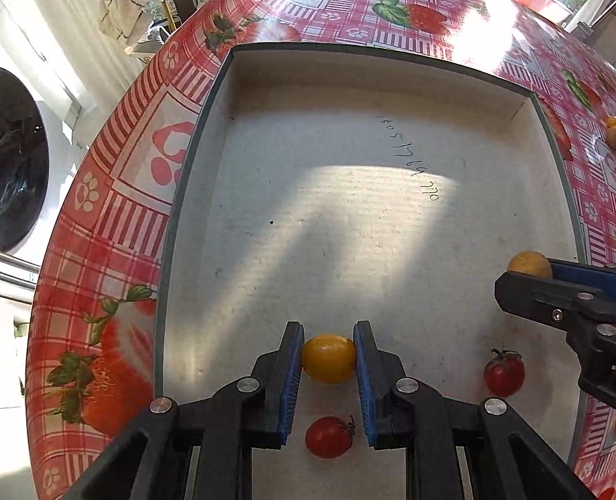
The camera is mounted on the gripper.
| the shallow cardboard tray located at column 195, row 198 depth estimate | 131 mm. |
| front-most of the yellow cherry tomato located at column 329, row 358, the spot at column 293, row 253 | The yellow cherry tomato located at column 329, row 358. |
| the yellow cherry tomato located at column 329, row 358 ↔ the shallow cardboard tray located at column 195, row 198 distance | 95 mm. |
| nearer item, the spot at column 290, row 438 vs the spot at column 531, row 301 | The spot at column 531, row 301. |
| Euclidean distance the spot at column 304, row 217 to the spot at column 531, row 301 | 114 mm. |
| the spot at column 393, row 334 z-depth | 129 mm. |
